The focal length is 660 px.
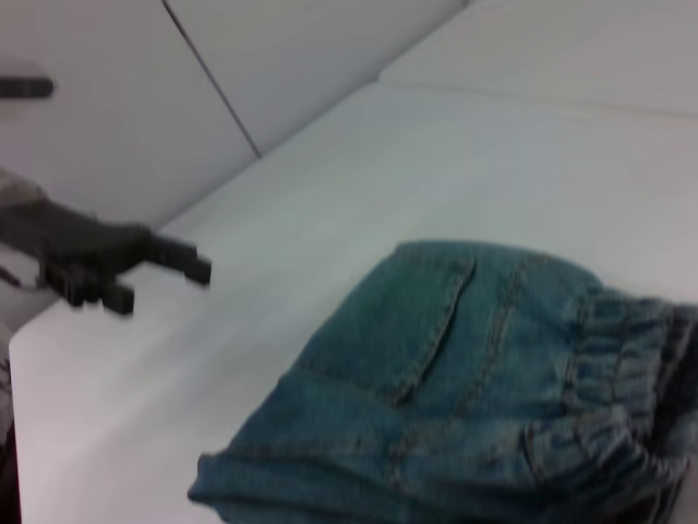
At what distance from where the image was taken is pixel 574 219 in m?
0.486

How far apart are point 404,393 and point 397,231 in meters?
0.222

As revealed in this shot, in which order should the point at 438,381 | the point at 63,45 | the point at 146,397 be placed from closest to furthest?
the point at 438,381
the point at 146,397
the point at 63,45

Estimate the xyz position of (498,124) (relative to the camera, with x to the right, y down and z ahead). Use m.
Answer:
(0.143, -0.139, 0.666)

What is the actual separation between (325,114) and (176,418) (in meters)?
0.552

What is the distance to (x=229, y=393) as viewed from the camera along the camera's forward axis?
0.524m

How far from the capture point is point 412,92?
0.856 meters

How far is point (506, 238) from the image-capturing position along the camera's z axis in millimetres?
507

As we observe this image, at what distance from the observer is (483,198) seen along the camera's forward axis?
569 millimetres

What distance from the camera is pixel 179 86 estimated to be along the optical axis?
0.852m

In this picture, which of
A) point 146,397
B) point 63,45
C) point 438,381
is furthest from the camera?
point 63,45

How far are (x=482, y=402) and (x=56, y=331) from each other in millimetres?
598

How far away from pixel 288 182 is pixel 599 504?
0.593 metres

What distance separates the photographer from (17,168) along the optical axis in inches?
31.35

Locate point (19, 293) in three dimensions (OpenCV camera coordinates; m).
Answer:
(-0.435, 0.038, 0.860)

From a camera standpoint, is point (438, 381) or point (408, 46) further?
point (408, 46)

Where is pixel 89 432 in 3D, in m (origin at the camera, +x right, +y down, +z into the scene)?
(-0.231, 0.147, 0.578)

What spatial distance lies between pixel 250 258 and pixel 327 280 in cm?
14.4

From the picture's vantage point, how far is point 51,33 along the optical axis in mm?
758

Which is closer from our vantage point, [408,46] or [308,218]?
[308,218]

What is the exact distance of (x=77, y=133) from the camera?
814 millimetres

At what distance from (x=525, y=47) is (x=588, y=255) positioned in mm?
431

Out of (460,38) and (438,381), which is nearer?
(438,381)
